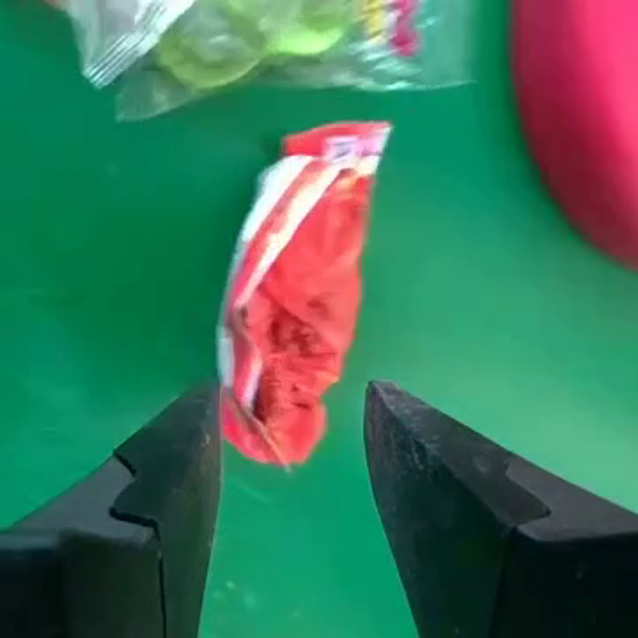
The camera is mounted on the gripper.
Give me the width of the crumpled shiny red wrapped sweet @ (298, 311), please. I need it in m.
0.029 m
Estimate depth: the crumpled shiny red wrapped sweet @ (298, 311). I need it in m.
0.126 m
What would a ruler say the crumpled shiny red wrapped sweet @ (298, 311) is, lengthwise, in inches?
3.0 in
